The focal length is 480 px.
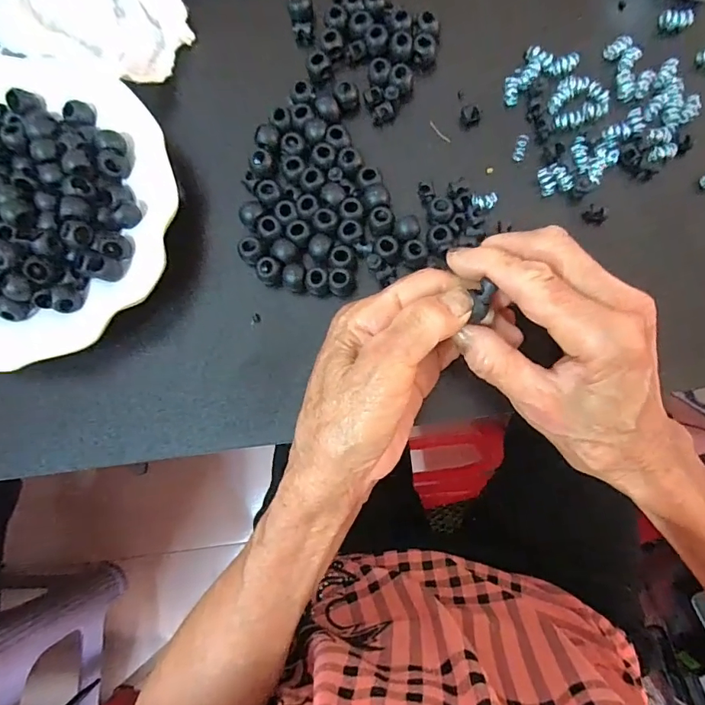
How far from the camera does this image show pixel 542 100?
0.284m

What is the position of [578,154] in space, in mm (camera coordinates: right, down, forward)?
(134, -116, 272)

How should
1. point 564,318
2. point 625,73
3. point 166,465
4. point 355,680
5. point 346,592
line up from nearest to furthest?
1. point 564,318
2. point 355,680
3. point 625,73
4. point 346,592
5. point 166,465

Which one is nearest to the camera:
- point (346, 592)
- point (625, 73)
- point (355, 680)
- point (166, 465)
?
point (355, 680)

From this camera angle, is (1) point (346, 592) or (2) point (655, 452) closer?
(2) point (655, 452)

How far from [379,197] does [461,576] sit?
0.287m

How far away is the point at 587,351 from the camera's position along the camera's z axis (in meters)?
0.190

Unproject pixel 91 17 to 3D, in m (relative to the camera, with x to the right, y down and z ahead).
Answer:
(-0.157, -0.205, 0.320)

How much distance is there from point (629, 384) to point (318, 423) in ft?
0.438

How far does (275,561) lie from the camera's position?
0.242 meters

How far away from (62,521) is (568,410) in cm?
109.0

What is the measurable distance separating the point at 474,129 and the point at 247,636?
317mm

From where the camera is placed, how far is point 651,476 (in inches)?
8.09

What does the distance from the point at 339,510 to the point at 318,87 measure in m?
0.253

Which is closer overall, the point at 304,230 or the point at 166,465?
the point at 304,230

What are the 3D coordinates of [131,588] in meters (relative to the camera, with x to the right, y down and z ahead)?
(-0.463, 0.505, 1.048)

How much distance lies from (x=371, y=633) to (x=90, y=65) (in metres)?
0.381

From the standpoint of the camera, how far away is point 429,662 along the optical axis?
27.1 cm

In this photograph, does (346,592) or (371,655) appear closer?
(371,655)

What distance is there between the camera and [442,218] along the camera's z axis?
0.273 meters

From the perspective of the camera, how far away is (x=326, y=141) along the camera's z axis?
0.288 m

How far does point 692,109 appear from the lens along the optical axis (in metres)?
0.268

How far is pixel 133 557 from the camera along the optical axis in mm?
1063
